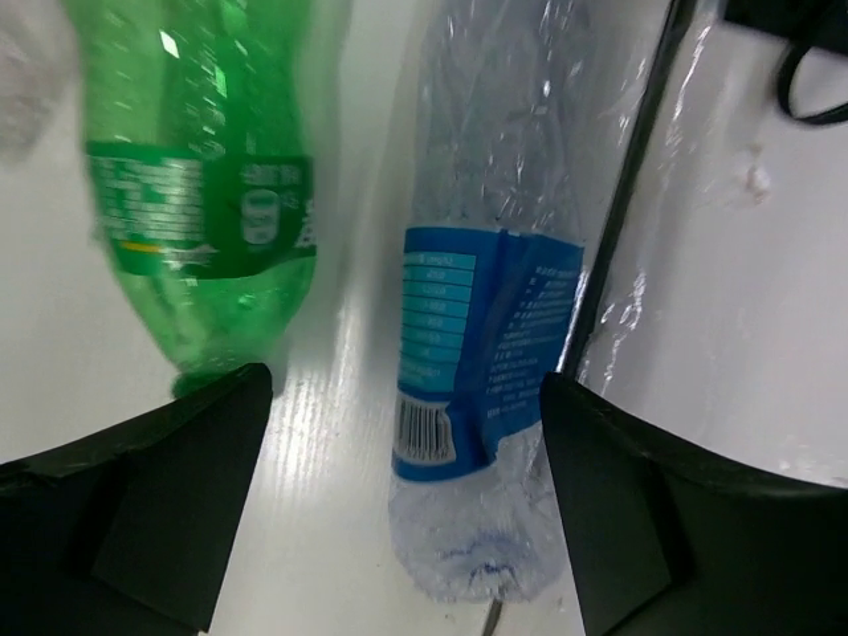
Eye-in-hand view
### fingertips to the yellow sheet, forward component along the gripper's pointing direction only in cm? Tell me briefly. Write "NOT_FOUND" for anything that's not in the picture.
NOT_FOUND

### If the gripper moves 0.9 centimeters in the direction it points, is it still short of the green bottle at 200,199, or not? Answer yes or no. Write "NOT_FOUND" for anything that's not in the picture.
Yes.

